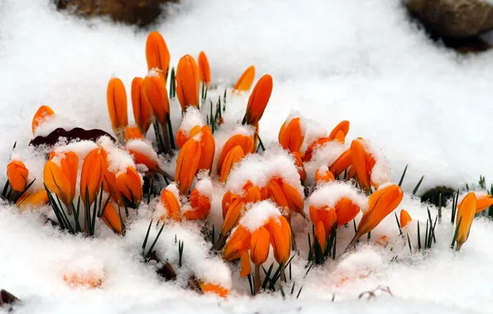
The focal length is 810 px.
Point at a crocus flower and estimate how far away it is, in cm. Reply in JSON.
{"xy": [378, 208], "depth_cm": 48.5}
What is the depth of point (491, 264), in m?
0.501
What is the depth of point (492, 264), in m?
0.501
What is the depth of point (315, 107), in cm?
70.1
